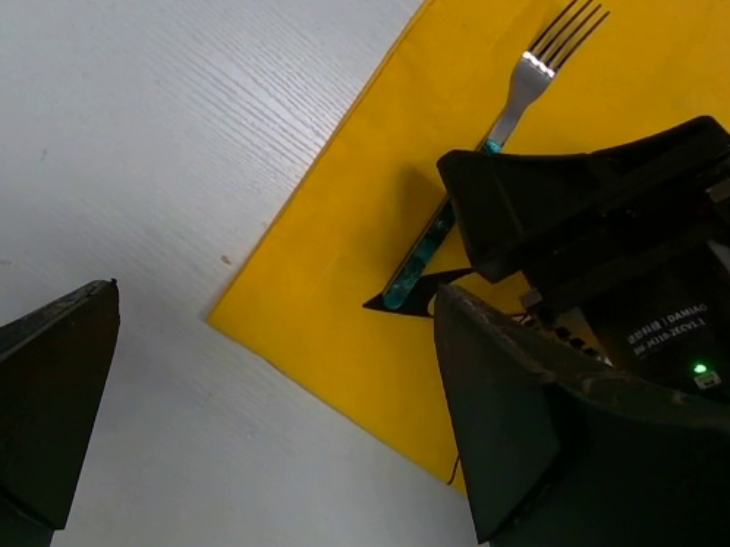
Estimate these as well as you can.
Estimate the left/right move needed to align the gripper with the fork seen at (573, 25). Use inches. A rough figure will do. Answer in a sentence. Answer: Lining my fingers up with the fork seen at (573, 25) takes a sideways move of 7 inches to the right.
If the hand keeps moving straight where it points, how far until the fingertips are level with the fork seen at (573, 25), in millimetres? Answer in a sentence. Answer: The gripper's remaining advance to be level with the fork seen at (573, 25) is 237 millimetres.
